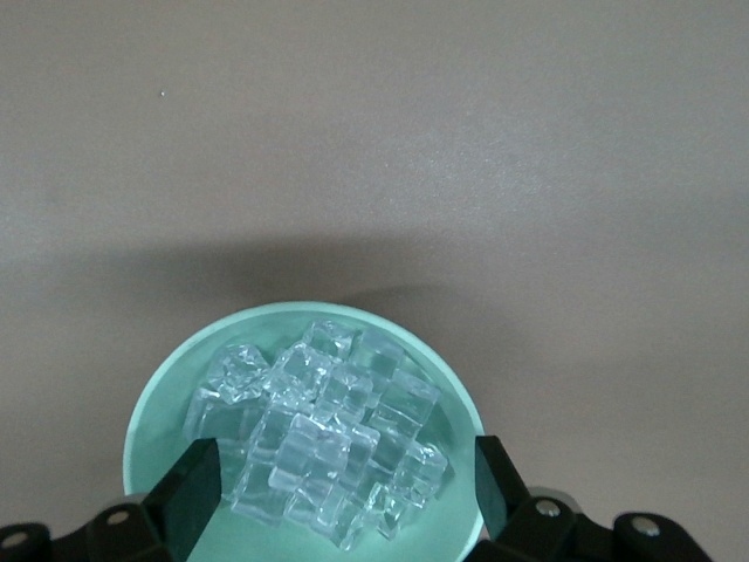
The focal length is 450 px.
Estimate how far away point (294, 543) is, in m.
0.20
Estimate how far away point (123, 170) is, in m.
0.20
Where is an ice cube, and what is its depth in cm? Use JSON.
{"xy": [238, 369], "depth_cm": 18.3}
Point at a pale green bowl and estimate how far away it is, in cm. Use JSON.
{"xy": [442, 533], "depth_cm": 18.1}
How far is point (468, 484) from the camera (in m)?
0.18
